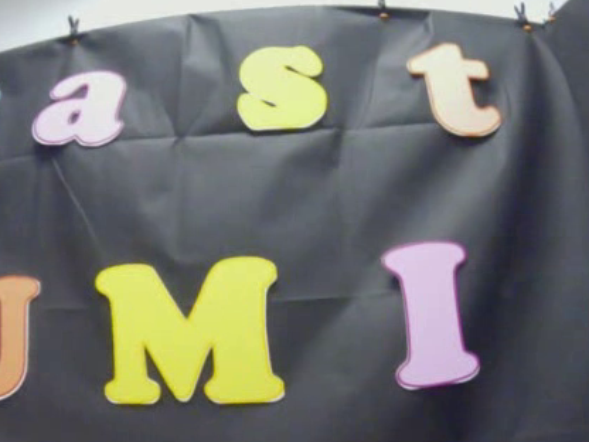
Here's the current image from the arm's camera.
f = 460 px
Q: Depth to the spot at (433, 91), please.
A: 98.5 centimeters
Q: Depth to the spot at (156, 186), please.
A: 89.2 centimeters
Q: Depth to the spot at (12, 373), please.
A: 73.9 centimeters
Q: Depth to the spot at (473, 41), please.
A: 105.8 centimeters
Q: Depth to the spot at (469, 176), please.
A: 89.0 centimeters
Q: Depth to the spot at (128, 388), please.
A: 74.6 centimeters
